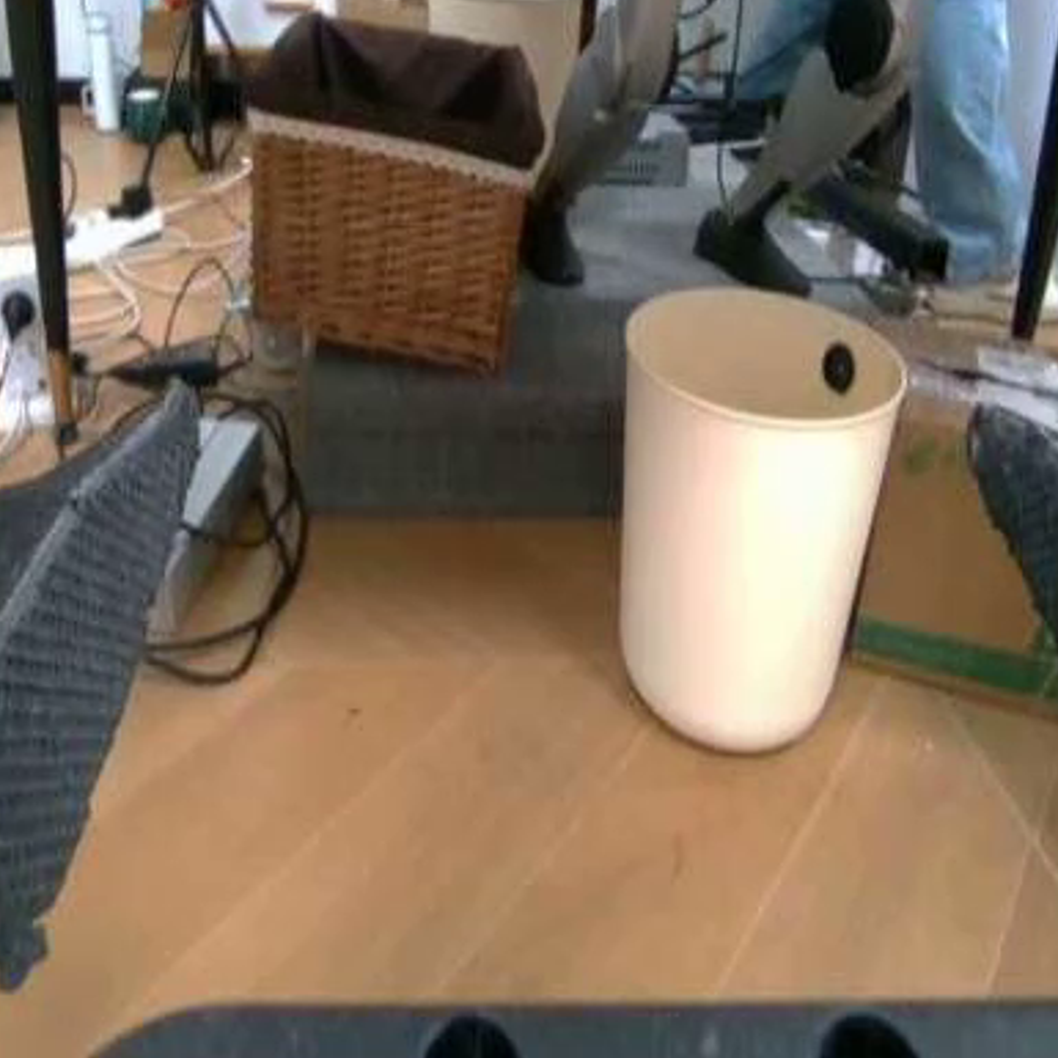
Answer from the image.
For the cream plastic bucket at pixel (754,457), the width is 19.2cm.
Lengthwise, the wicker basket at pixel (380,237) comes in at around 29.4cm.
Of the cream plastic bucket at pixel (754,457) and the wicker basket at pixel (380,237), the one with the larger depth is the wicker basket.
